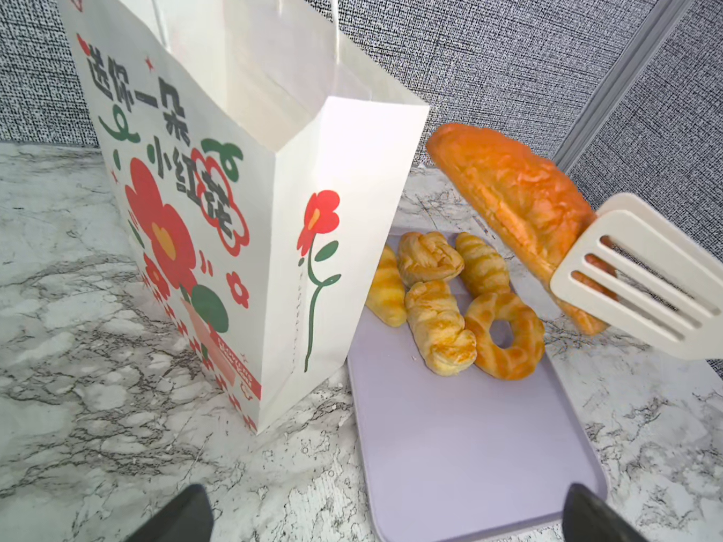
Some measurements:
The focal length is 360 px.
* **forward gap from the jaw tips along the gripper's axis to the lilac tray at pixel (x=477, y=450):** 208 mm.
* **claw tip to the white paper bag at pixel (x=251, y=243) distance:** 124 mm.
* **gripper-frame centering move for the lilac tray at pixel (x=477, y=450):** 100 mm right; 213 mm down.
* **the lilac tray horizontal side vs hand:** Right.
